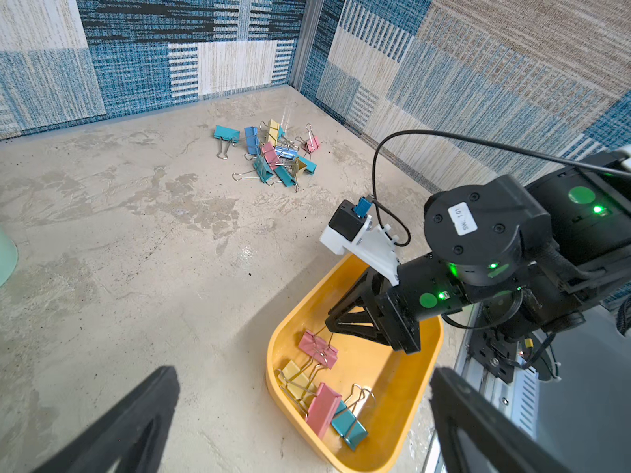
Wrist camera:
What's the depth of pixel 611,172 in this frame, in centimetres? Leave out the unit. 19.1
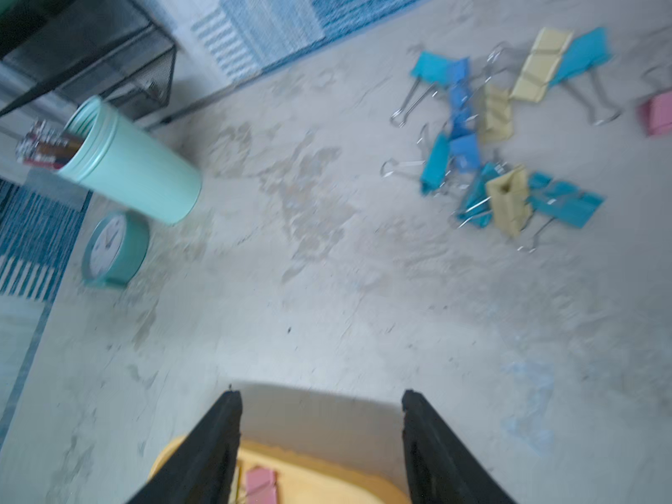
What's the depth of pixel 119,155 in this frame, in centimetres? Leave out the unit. 35.1
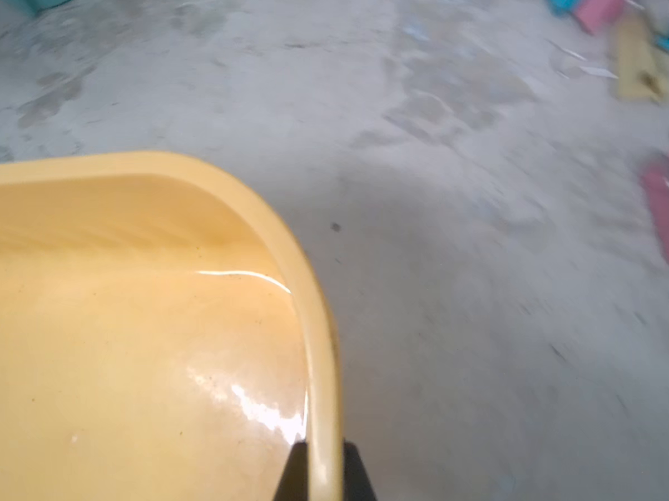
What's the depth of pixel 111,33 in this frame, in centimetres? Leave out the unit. 31.2
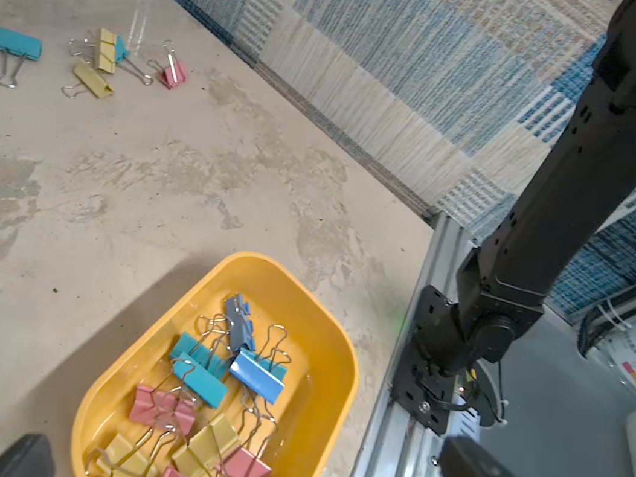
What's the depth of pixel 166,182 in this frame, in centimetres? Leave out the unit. 46.8
